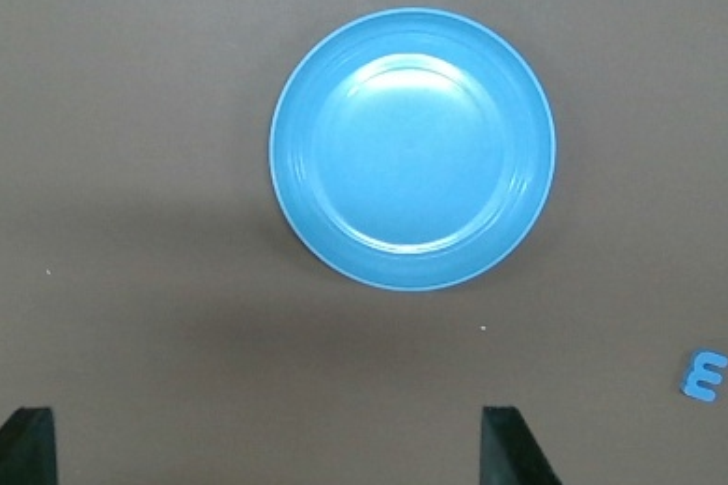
The true width of the blue plate is 19.7 centimeters.
From the look of it, the blue plate is 52.0 centimeters from the camera.
